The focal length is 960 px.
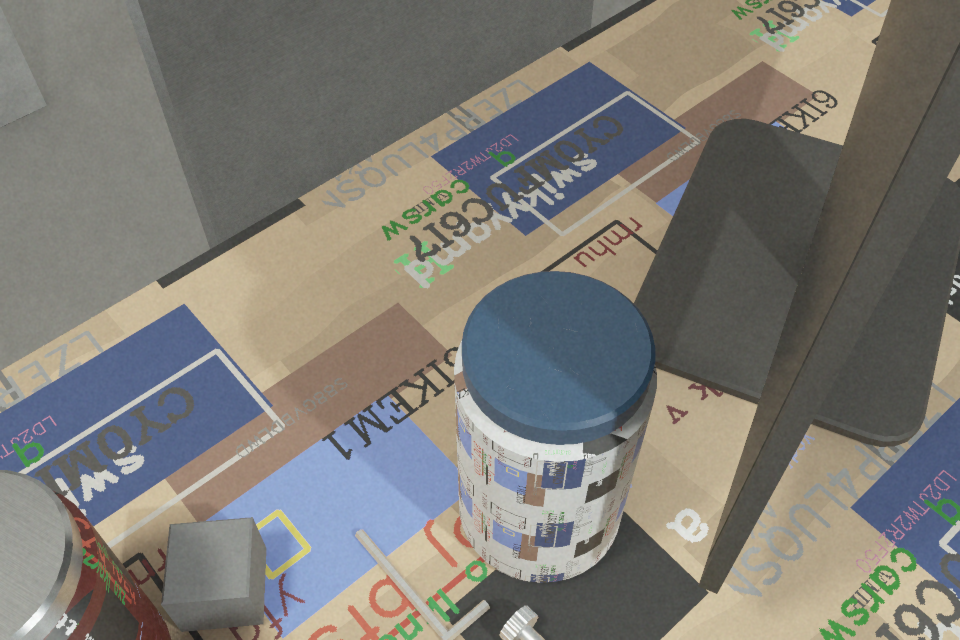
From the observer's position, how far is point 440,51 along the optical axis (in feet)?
5.434

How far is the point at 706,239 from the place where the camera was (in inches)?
23.43

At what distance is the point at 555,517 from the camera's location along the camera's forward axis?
1.342ft

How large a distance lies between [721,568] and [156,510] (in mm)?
290

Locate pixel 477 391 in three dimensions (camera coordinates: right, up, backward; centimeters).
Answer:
(-0.1, -2.7, -36.6)

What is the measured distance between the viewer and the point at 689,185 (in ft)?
2.044

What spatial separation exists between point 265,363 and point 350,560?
0.435 ft

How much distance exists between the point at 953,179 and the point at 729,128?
151mm

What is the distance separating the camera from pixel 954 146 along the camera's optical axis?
0.193 metres

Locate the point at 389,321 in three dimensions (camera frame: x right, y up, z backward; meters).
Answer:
(-0.054, -0.001, -0.570)

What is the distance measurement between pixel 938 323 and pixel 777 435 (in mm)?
320

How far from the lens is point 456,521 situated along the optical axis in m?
0.494

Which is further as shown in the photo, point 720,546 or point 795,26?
point 795,26

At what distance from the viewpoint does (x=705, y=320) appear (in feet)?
1.831

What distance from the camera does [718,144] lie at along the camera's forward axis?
0.646m

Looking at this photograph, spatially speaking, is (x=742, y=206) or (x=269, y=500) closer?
(x=269, y=500)

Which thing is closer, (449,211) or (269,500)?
(269,500)
